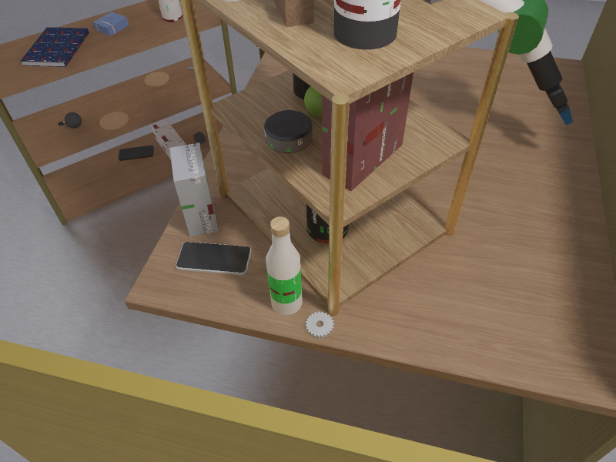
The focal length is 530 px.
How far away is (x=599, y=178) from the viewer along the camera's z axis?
4.020 ft

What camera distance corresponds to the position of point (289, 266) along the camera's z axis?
0.894 meters

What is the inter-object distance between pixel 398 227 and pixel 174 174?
1.557 feet

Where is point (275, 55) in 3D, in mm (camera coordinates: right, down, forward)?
(-44, -238, 714)

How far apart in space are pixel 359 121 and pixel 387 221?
15.96 inches

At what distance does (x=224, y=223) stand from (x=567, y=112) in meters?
0.775

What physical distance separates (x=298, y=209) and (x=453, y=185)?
0.369 meters

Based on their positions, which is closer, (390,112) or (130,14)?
(390,112)

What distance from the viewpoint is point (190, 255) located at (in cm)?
108.9

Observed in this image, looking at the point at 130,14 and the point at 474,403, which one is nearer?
the point at 474,403

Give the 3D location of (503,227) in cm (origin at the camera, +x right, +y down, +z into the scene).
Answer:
(42.1, -0.7, 113.3)

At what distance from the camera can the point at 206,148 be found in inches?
87.80

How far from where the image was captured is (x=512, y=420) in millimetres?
1479

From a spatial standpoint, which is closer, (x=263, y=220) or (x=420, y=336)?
(x=420, y=336)

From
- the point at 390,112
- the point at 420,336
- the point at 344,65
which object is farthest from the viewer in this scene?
the point at 420,336

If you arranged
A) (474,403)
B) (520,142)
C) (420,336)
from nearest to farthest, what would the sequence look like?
(420,336) → (520,142) → (474,403)

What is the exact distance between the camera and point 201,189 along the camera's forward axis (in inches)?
40.84

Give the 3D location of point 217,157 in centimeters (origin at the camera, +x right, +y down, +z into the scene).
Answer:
(-19.1, -15.5, 111.0)

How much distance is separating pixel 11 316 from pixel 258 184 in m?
1.078

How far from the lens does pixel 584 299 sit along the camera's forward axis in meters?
1.012

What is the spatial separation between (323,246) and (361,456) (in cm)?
68.3

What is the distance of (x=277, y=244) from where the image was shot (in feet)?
2.831

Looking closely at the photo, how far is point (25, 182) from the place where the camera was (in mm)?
2142
